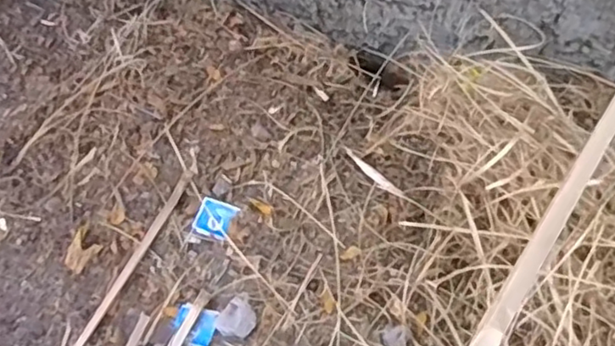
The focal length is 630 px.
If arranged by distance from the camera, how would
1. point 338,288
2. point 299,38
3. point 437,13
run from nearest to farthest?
1. point 338,288
2. point 437,13
3. point 299,38

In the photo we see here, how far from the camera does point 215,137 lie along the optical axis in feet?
3.547

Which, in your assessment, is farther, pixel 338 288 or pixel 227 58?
pixel 227 58

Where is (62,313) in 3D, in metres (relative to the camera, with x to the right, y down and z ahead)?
(-0.370, 0.213, 0.970)

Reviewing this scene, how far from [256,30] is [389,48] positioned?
248 mm

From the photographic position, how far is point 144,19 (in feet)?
3.856

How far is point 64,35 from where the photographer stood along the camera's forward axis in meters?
1.167

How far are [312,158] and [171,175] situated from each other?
0.775 ft

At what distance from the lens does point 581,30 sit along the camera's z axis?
3.239 ft

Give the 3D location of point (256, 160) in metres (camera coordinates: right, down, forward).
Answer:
(-0.084, -0.020, 1.049)

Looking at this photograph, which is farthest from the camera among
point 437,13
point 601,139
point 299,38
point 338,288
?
point 299,38

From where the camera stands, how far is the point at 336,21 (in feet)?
3.806

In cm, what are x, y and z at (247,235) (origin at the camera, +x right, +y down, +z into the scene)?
(-9.5, 9.9, 100.3)

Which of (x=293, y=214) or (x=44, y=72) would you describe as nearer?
(x=293, y=214)

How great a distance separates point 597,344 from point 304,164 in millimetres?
508

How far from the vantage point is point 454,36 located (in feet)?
3.571

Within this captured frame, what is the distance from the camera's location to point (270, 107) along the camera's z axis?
1103 mm

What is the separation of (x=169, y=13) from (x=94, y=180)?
1.143 feet

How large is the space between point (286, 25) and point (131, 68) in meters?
0.291

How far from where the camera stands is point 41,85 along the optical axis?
1.142 meters

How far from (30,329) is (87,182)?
0.803 feet

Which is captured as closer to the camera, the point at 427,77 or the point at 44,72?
the point at 427,77

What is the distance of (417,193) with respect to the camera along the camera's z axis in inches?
38.97
